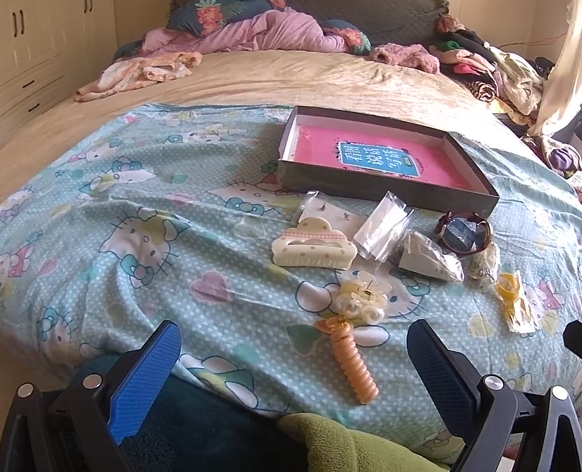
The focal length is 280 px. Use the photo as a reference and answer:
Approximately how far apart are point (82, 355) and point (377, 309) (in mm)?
275

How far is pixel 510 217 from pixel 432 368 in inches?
15.21

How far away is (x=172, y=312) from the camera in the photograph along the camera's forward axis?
219mm

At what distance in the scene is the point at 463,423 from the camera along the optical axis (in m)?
0.06

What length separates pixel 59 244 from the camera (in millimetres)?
248

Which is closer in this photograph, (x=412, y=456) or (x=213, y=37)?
(x=412, y=456)

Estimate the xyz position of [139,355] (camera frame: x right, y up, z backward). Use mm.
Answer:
(-51, -40, -77)

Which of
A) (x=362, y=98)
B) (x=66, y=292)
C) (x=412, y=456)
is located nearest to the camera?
(x=412, y=456)

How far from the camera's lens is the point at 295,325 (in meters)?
0.22

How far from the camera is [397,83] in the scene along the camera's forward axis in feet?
2.93

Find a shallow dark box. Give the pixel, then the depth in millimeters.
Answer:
(376,184), 306 millimeters

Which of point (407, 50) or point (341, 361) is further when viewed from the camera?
point (407, 50)

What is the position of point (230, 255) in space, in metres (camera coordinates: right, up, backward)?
(-0.055, -0.018, -0.249)

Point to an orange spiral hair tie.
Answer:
(353, 366)

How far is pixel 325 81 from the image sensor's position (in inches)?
30.04

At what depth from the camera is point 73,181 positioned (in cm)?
33.2

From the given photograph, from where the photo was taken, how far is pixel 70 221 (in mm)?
267

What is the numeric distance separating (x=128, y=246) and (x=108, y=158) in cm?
22.3

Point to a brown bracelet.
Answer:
[464,233]

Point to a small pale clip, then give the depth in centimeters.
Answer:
(361, 300), 20.8 centimeters

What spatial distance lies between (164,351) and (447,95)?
1.25 m
